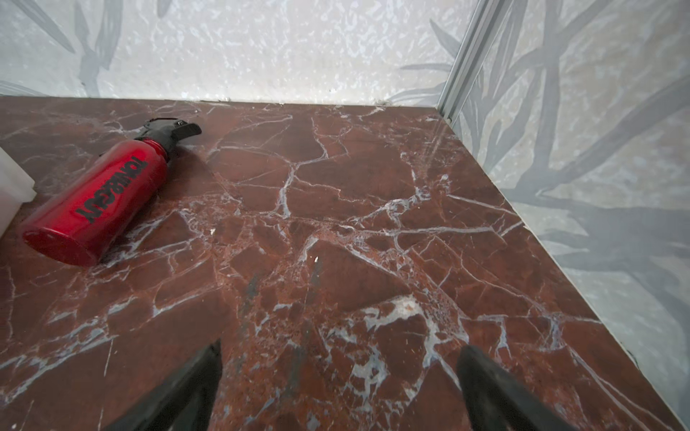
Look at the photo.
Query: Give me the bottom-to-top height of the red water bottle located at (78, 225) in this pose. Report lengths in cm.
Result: 4.8 cm
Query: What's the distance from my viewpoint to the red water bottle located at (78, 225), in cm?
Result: 17.3 cm
